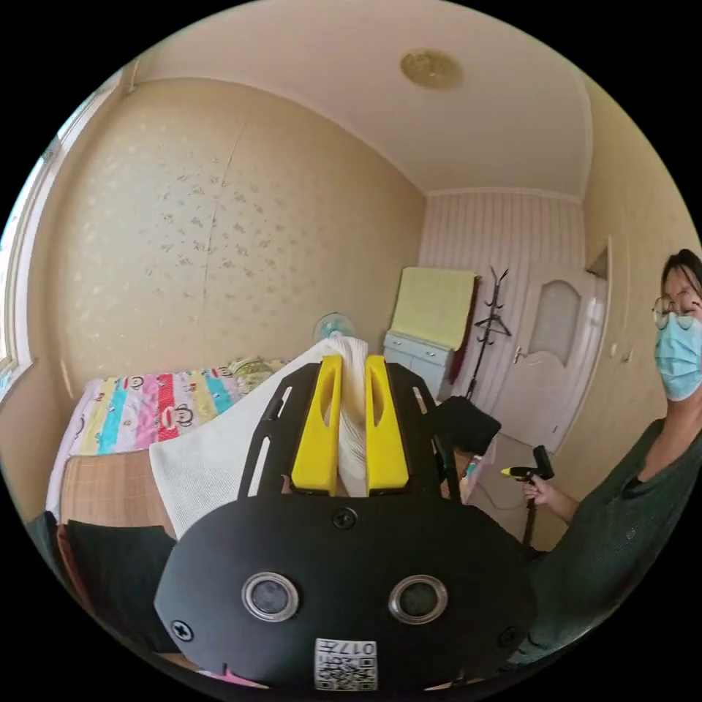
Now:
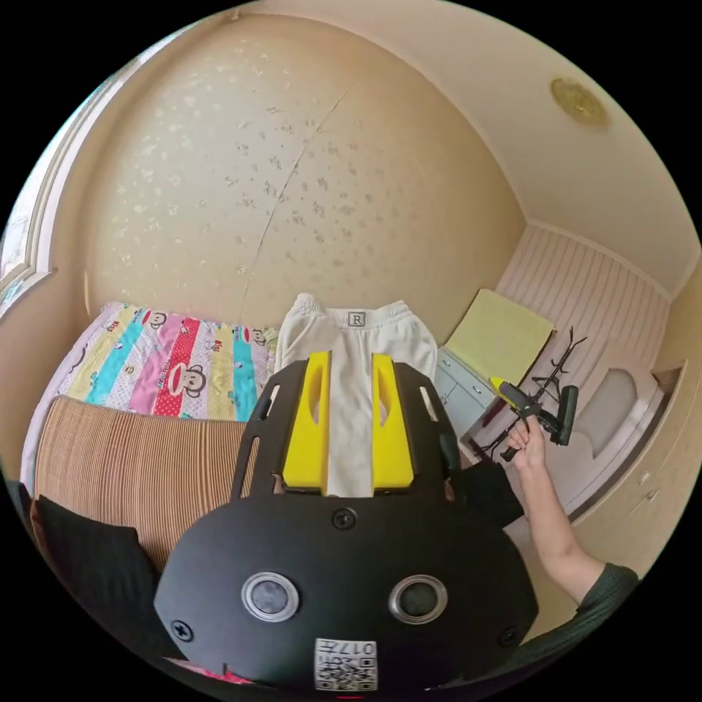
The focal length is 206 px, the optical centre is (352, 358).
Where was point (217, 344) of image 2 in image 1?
[193, 386]
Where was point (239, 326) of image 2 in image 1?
[206, 368]
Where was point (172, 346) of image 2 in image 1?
[157, 397]
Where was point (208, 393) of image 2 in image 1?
[197, 420]
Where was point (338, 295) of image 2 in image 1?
[279, 315]
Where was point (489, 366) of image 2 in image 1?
[433, 331]
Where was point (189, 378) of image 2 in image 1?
[178, 415]
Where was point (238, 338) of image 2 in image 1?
[209, 377]
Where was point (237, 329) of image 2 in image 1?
[205, 371]
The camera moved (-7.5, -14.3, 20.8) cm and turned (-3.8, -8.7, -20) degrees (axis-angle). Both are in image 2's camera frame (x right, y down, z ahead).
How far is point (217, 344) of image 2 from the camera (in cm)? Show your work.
Same point in image 1: (193, 386)
Lens distortion: too large to triangulate
Depth: about 94.5 cm
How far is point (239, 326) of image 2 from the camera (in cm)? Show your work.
Same point in image 1: (206, 368)
Lens distortion: too large to triangulate
Depth: about 117.1 cm
